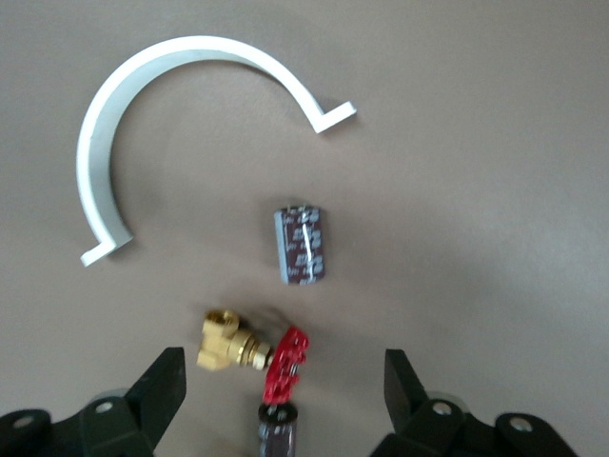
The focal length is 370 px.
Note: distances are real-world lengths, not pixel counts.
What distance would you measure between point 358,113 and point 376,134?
0.70 inches

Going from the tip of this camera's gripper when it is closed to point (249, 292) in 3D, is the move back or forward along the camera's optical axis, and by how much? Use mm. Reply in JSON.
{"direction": "forward", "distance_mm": 102}

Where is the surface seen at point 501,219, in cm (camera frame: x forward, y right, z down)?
(24.9, 13.2, -0.9)

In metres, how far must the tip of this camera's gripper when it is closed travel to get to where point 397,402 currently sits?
0.06

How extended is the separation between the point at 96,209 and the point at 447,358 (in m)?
0.26

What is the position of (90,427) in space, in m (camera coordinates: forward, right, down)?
(0.098, -0.058, 0.052)

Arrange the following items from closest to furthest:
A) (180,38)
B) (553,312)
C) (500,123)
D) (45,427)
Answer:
(45,427), (180,38), (500,123), (553,312)

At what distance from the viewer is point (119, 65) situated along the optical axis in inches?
9.34

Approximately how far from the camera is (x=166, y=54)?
215 mm

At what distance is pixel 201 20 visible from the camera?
0.754 ft

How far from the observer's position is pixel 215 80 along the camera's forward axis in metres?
0.24

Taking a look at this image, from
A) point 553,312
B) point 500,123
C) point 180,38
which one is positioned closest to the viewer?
point 180,38

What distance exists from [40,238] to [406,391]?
10.67 inches

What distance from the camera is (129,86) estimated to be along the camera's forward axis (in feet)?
0.74

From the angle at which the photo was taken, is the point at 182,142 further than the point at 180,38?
Yes

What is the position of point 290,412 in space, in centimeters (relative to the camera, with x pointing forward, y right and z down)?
(27.2, -1.2, 13.3)

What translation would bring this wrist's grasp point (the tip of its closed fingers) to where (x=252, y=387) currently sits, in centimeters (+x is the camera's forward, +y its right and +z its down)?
(11.7, -3.2, 5.7)

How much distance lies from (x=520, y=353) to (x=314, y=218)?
183 millimetres

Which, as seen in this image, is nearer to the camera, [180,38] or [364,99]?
[180,38]

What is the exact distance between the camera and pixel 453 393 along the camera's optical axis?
0.906 ft

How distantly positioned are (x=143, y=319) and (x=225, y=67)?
18.8 cm

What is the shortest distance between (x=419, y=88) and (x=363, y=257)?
0.382ft

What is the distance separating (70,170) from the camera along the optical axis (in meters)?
0.25

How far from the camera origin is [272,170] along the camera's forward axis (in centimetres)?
24.8

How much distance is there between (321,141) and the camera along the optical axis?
0.796 feet

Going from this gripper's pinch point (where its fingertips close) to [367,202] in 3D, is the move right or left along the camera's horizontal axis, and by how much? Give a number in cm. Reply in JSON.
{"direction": "right", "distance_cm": 5.1}
